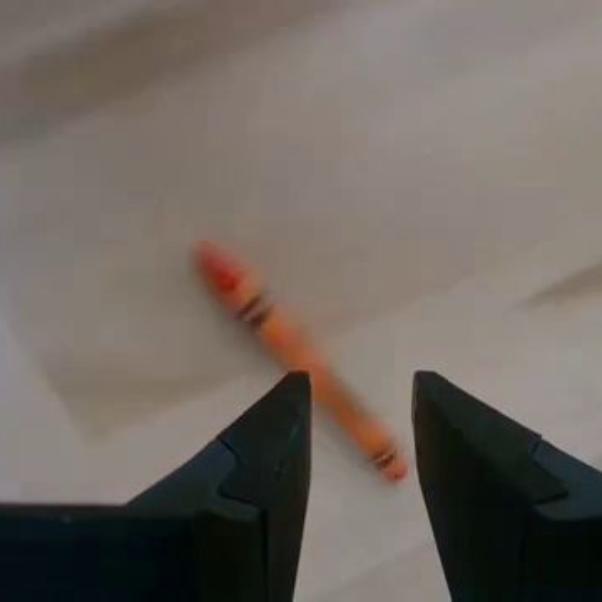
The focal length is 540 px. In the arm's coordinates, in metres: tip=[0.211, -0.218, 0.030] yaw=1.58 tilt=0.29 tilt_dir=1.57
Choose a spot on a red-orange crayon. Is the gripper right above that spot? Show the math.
Red-orange crayon: at (231, 281)
Where the gripper would land: (311, 325)
Error right in the picture ~ -0.021 m
Error up in the picture ~ 0.015 m
Picture right, in the arm's axes = (cos(yaw), sin(yaw)) = (cos(1.58), sin(1.58)) = (-0.009, 1.000)
Picture up, in the arm's axes = (-sin(yaw), cos(yaw)) = (-1.000, -0.009)
Move = error right * picture right + error up * picture up = -0.021 * (-0.009, 1.000) + 0.015 * (-1.000, -0.009) = (-0.015, -0.021) m
New position = tip + move = (0.211, -0.218) + (-0.015, -0.021) = (0.196, -0.239) m
Length of the move = sqrt((-0.015)**2 + (-0.021)**2) = 0.026 m
Lined up (within 0.02 m)? 0.026 >= 0.02, so no
